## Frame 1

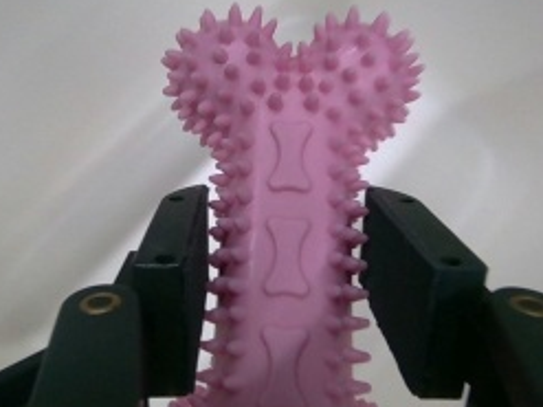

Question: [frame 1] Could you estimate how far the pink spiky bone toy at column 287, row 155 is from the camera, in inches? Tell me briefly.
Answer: Approximately 3.3 inches.

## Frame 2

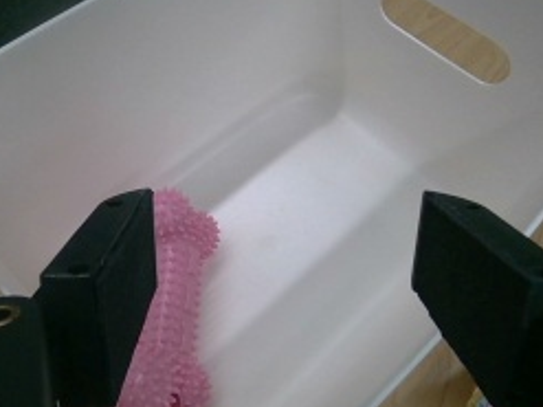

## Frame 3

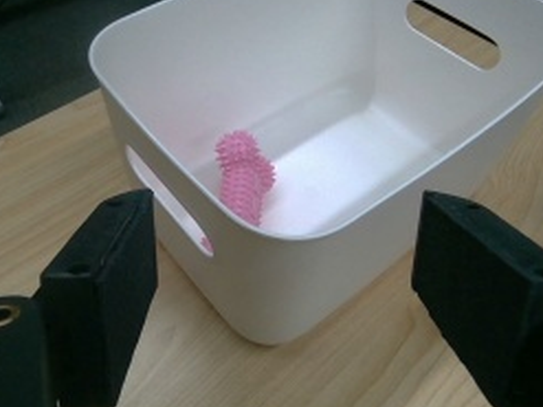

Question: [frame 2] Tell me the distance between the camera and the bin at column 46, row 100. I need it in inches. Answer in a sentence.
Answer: The camera is 8.1 inches from the bin at column 46, row 100.

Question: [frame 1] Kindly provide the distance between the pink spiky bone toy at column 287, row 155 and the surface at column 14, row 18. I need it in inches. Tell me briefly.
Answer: Around 4.8 inches, point to point.

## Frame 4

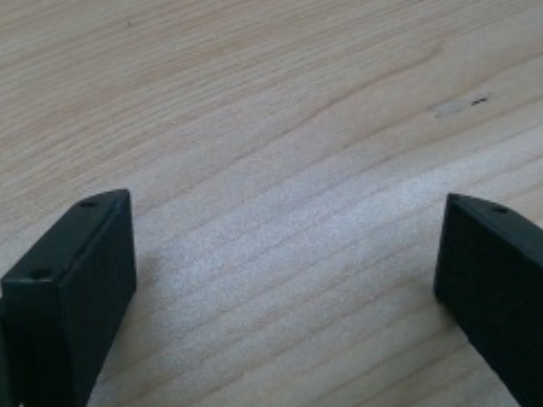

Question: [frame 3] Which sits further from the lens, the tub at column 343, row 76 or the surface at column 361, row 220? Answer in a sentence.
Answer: My answer is the tub at column 343, row 76.

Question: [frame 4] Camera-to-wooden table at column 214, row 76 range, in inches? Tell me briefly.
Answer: 5.4 inches.

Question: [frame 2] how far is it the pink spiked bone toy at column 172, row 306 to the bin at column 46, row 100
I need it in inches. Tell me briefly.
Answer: Straight line: 4.5 inches.

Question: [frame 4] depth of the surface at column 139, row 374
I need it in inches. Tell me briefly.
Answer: Roughly 3.8 inches.

